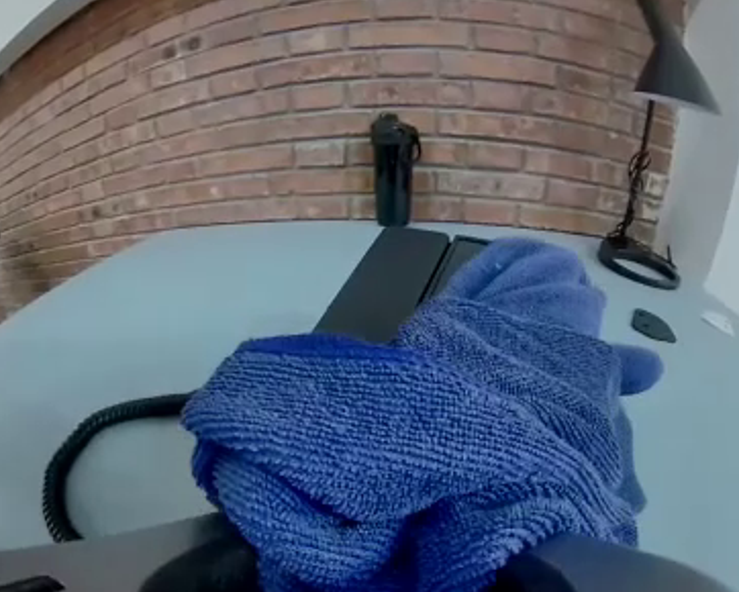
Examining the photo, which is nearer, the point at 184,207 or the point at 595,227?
the point at 595,227

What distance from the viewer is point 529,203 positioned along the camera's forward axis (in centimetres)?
62.3

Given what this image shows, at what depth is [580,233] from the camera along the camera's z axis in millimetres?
628

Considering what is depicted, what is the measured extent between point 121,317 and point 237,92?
552 millimetres

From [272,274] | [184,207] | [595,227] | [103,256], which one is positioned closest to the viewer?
[272,274]

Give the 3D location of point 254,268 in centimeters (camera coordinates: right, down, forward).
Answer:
(-17.3, -4.4, 45.0)

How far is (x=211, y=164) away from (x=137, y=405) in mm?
680

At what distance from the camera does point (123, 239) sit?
0.804m

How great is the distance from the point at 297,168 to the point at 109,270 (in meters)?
0.450

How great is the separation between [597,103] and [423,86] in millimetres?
358

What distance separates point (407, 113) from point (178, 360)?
599 mm

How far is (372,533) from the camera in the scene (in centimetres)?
6.4

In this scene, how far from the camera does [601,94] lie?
1.644ft

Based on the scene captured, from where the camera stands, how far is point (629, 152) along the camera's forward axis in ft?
1.748

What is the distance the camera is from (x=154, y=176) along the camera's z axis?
71.0 centimetres

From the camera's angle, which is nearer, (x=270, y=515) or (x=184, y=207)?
(x=270, y=515)

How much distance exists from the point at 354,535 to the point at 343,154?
0.685 m

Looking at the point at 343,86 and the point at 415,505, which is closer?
the point at 415,505

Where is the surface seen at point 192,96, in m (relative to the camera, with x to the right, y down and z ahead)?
(-0.408, -0.480, 0.618)

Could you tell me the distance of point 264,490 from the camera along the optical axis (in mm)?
63

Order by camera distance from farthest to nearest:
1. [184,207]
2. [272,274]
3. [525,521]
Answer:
[184,207], [272,274], [525,521]

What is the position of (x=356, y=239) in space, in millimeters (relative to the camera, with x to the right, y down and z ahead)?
(-24, -103, 562)

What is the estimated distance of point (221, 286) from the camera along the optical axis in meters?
0.396
